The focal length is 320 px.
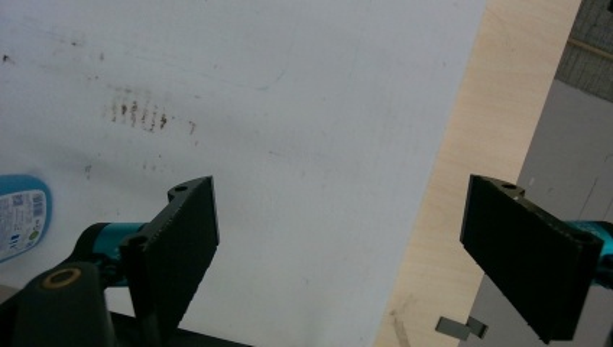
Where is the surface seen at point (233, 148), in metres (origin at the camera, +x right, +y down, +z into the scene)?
(-0.083, -0.029, 0.361)

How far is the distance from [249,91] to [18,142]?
0.269m

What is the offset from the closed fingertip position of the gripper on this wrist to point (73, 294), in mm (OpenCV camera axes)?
(-50, 15, -57)

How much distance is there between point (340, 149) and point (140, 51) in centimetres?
24.8

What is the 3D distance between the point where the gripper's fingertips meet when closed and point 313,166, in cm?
25.4

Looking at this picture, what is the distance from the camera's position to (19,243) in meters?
0.330

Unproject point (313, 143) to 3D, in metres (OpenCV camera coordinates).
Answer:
(0.008, -0.034, 0.363)

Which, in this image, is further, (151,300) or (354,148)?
(354,148)

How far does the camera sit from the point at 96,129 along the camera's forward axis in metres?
0.354

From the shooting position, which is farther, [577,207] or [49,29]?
[577,207]

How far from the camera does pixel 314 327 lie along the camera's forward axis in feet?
1.278

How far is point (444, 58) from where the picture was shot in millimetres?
358

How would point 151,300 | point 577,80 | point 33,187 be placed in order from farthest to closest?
1. point 577,80
2. point 33,187
3. point 151,300

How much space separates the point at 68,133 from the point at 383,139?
1.182 feet

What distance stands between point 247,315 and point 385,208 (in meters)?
0.213

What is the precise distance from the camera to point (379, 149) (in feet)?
1.202

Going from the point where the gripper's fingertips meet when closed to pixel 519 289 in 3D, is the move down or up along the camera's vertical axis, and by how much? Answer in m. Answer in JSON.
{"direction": "down", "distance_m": 0.025}

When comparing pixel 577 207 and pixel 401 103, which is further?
pixel 577 207

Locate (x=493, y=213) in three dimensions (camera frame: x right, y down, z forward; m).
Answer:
(0.056, 0.012, 0.093)

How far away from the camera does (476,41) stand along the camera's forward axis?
0.377m

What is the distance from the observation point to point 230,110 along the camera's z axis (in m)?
0.356

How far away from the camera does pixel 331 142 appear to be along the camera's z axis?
0.364 metres

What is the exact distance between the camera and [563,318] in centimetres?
7.2

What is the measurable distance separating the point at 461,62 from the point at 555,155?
100.3cm

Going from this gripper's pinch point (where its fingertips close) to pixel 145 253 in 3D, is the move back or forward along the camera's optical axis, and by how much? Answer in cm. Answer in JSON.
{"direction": "back", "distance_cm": 4.8}

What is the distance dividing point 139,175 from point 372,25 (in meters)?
0.316

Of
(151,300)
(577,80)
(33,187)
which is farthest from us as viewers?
(577,80)
